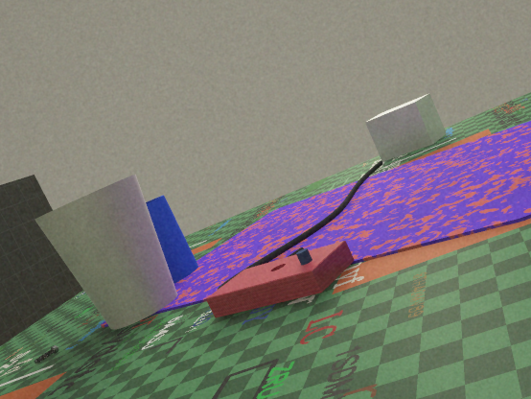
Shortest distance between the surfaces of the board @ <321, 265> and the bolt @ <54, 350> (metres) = 0.206
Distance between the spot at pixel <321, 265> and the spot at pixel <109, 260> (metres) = 0.206
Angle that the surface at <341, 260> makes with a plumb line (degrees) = 0
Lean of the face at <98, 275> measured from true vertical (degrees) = 7
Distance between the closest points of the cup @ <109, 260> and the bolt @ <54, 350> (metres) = 0.050
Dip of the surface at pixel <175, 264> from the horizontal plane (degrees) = 90
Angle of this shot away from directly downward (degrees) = 84
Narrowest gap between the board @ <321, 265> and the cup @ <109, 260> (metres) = 0.106
